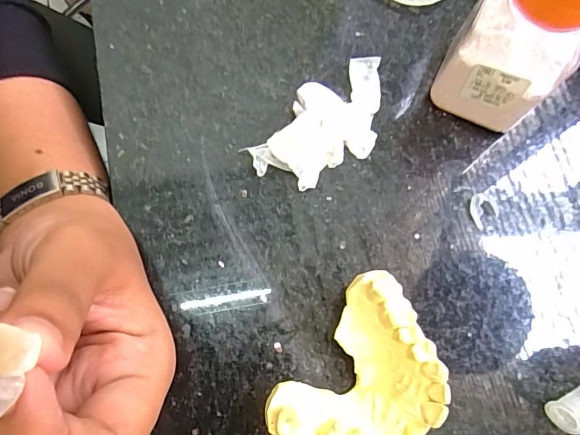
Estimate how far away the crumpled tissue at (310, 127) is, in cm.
20.3
